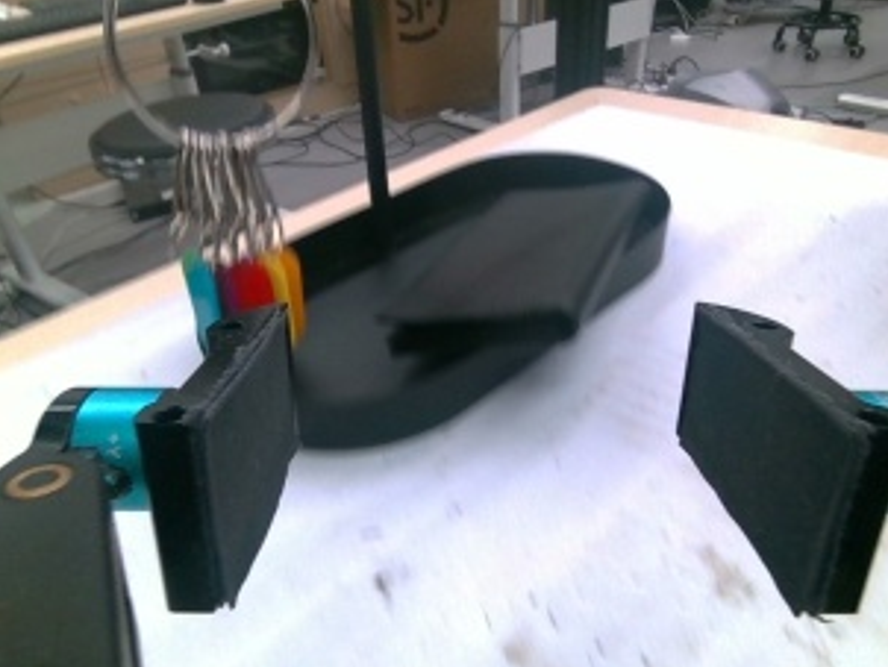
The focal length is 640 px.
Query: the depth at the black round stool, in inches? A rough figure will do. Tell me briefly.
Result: Around 40 inches.
